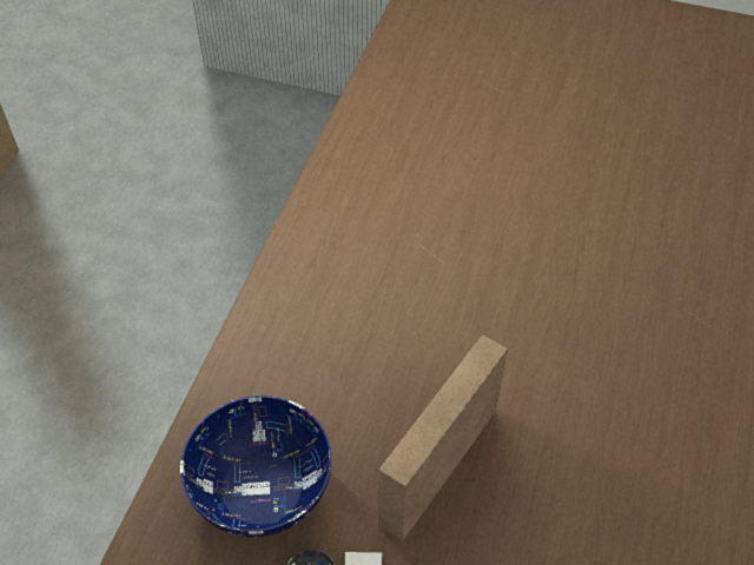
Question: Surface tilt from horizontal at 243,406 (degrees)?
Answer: 79

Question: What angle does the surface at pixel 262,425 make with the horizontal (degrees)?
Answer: 57

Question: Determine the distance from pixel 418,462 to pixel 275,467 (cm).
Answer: 24

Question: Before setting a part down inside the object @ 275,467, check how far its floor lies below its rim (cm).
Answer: 7

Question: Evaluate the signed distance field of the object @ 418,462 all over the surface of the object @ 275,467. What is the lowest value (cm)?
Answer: 6

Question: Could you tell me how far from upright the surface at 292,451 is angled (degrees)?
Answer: 44

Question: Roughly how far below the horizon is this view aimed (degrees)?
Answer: 52

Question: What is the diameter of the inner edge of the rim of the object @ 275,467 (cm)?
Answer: 17

